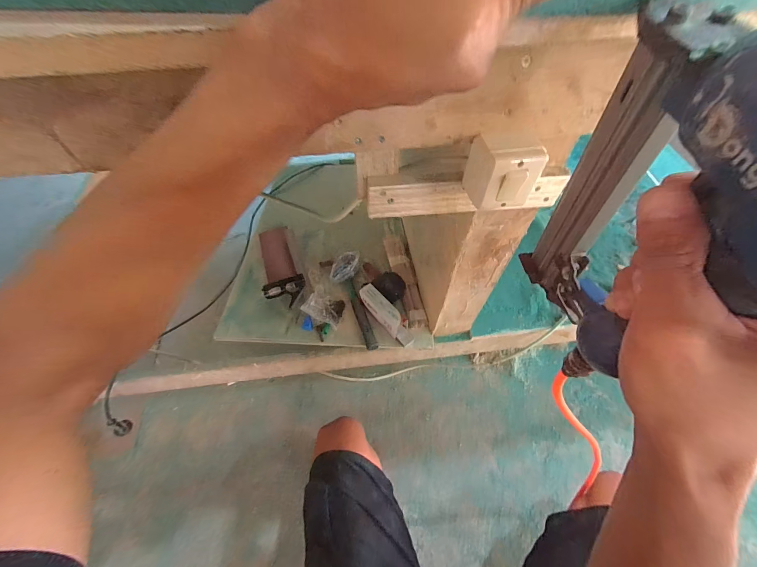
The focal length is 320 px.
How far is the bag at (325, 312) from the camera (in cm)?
74.6
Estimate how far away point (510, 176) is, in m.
0.28
